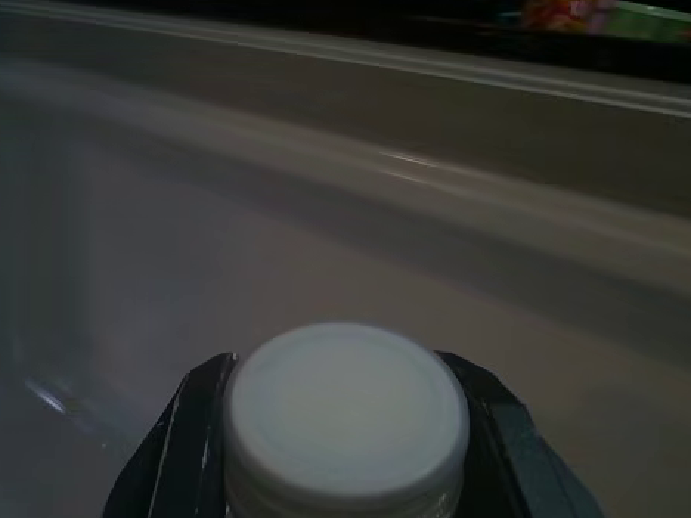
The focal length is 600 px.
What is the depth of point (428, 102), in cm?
15.1
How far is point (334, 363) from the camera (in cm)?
9.1
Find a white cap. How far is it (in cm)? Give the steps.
Location: (344, 412)
Edge pixels: (226, 444), (467, 444)
Apparent span = 467 - 226 = 241 px
Physical span: about 3.2 cm
Depth = focal length * physical span / apparent span = 600 * 3.2 / 241 = 8.0 cm
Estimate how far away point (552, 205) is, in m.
0.139
